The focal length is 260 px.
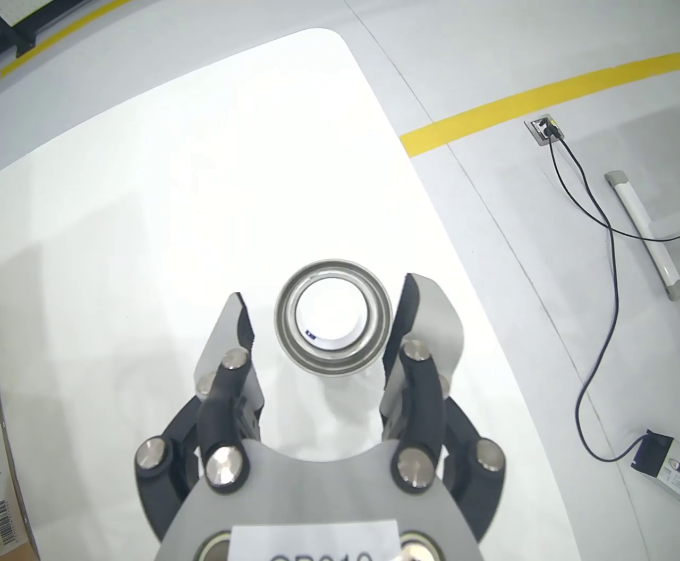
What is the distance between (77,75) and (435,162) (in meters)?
1.73

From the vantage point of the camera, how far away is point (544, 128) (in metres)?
0.89

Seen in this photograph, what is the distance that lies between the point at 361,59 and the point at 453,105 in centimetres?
42.3

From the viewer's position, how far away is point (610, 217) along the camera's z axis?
80.5 cm

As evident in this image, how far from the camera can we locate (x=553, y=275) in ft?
2.54

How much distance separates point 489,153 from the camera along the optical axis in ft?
2.89

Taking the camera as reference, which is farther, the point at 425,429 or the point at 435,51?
the point at 435,51

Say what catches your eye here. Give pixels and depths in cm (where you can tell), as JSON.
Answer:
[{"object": "black cable", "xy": [600, 212]}, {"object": "socket", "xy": [540, 129], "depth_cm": 88.9}, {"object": "silver metal can", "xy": [333, 324]}, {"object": "white table", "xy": [160, 186]}]

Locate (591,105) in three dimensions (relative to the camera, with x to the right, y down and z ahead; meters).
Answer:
(1.023, -0.701, 0.892)

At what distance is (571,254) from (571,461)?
60.9cm

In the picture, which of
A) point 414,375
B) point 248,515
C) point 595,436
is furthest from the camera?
point 595,436

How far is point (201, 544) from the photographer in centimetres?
5.1

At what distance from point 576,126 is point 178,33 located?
1773 mm

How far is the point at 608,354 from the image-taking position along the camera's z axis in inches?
28.04

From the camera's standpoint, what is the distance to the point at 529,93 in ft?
2.99

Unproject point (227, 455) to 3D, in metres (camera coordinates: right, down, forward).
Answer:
(-0.024, 0.040, 0.059)

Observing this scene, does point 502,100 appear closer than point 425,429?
No

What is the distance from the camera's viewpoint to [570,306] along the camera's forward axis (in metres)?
0.75
